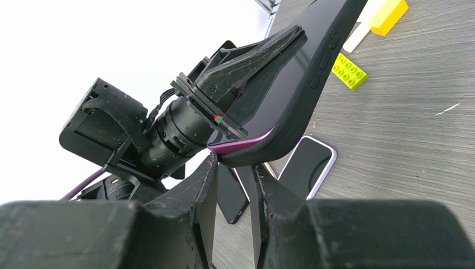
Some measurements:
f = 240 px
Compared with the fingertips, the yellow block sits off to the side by 22.9 cm right.
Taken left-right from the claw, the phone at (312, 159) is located 12.3 cm right.
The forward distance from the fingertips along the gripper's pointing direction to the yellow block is 28.7 cm.
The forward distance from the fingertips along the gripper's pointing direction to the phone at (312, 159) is 14.1 cm.
